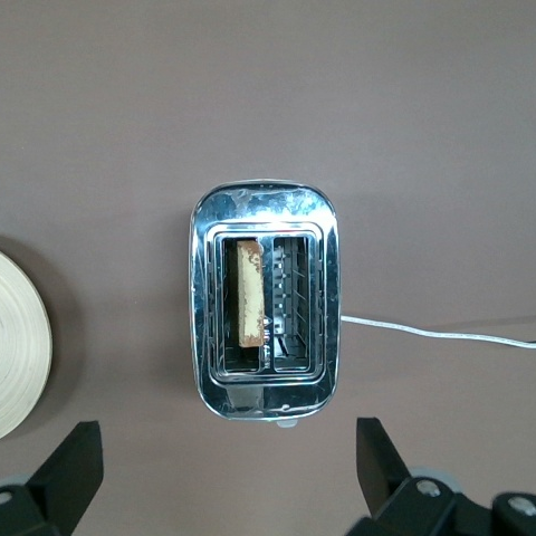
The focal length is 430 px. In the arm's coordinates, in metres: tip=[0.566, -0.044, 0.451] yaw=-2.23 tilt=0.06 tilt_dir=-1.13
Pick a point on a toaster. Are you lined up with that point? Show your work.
Toaster: pixel (264, 395)
Going straight down, the gripper lands at: (238, 308)
Error right in the image ≈ 0.026 m
Error up in the image ≈ -0.090 m
Image right, in the arm's axes = (cos(yaw), sin(yaw)) = (cos(-2.23), sin(-2.23)) = (-0.612, -0.790)
Image up, in the arm's axes = (-sin(yaw), cos(yaw)) = (0.790, -0.612)
Move = error right × image right + error up × image up = 0.026 × (-0.612, -0.790) + (-0.090) × (0.790, -0.612) = (-0.087, 0.035) m
New position = tip + move = (0.566, -0.044) + (-0.087, 0.035) = (0.479, -0.009) m
Distance to move = √((-0.087)² + 0.035²) = 0.094 m
Lined up (within 0.02 m)? 0.094 ≥ 0.02, so no
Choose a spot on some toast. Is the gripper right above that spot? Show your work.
Toast: pixel (251, 292)
Going straight down, the gripper lands at: (238, 308)
Error right in the image ≈ 0.015 m
Error up in the image ≈ 0.019 m
Image right, in the arm's axes = (cos(yaw), sin(yaw)) = (cos(-2.23), sin(-2.23)) = (-0.612, -0.790)
Image up, in the arm's axes = (-sin(yaw), cos(yaw)) = (0.790, -0.612)
Move = error right × image right + error up × image up = 0.015 × (-0.612, -0.790) + 0.019 × (0.790, -0.612) = (0.006, -0.023) m
New position = tip + move = (0.566, -0.044) + (0.006, -0.023) = (0.572, -0.067) m
Distance to move = √(0.006² + (-0.023)²) = 0.024 m
Lined up (within 0.02 m)? 0.024 ≥ 0.02, so no
